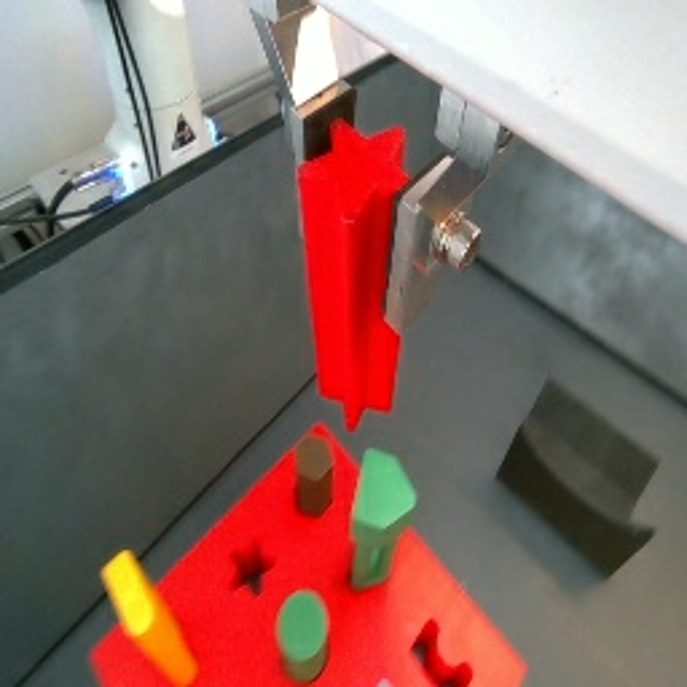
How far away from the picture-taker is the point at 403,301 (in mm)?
125

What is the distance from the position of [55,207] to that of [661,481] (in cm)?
80.7

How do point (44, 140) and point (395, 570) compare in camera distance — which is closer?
point (395, 570)

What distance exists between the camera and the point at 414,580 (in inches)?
13.48

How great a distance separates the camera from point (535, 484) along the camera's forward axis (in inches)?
16.20

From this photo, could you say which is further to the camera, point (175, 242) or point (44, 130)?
point (44, 130)

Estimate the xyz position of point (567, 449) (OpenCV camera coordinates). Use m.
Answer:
(0.256, 0.085, 0.460)

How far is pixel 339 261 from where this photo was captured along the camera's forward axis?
0.417 feet

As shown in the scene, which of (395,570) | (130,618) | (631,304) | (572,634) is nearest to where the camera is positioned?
(130,618)

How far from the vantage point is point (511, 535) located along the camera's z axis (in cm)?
41.6

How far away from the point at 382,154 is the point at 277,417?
0.38m

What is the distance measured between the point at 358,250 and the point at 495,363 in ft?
1.49

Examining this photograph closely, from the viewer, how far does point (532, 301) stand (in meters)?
0.59

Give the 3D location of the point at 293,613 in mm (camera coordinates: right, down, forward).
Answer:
(-28, 134, 280)

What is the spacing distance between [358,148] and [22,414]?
348 mm

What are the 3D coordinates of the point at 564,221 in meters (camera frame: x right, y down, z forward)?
(0.313, -0.128, 0.569)

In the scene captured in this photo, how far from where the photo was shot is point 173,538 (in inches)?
15.91

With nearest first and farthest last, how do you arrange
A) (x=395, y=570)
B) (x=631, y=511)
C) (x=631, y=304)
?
1. (x=395, y=570)
2. (x=631, y=511)
3. (x=631, y=304)

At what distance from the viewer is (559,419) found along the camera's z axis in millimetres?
466

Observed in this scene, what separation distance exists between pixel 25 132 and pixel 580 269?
86.3cm

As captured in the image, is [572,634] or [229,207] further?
[229,207]

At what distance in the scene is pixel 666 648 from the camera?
0.37 metres

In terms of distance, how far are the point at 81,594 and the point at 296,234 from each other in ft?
1.11
